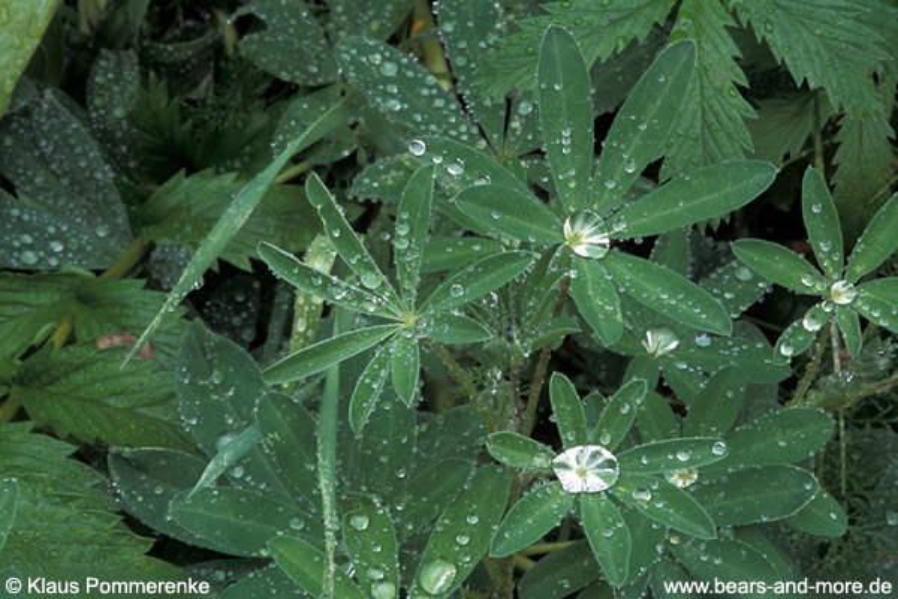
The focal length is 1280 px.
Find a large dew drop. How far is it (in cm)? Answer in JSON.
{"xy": [585, 469], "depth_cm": 31.7}
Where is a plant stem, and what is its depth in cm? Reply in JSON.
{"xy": [544, 364], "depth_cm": 33.5}
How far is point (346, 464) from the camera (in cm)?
34.4
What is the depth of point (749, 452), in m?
0.339
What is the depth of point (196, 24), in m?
0.501
